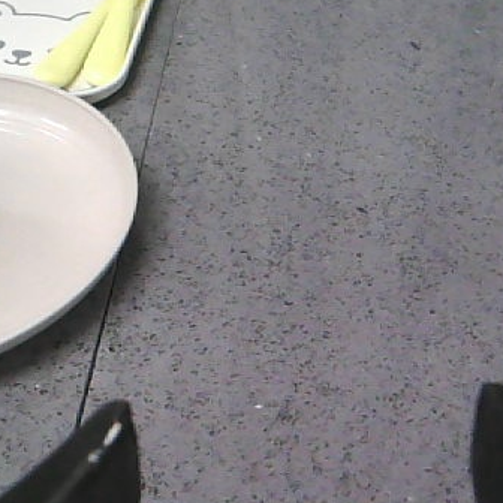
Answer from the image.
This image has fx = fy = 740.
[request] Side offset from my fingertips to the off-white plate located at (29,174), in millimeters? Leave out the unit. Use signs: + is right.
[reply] -149
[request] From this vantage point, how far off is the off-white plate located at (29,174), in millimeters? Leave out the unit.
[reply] 394
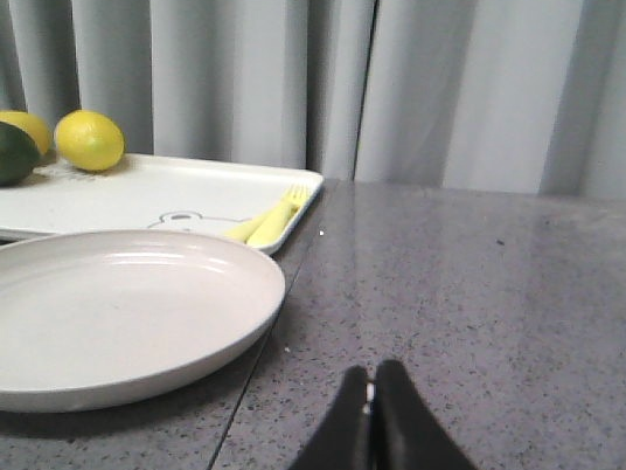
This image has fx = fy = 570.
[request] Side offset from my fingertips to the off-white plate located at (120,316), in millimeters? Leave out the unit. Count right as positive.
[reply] -155
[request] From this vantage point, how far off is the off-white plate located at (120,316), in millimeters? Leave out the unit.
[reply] 348
